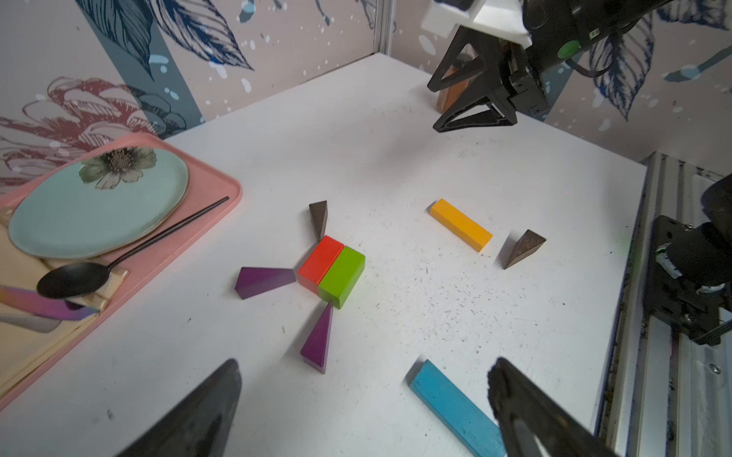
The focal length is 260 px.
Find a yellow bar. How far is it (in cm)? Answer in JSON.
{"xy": [443, 211], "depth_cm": 38.6}
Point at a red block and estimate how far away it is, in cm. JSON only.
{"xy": [321, 259], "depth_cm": 30.8}
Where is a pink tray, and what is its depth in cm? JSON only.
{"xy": [209, 184], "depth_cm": 40.3}
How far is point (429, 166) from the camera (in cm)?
47.2
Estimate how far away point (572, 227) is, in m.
0.404
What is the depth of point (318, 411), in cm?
24.3
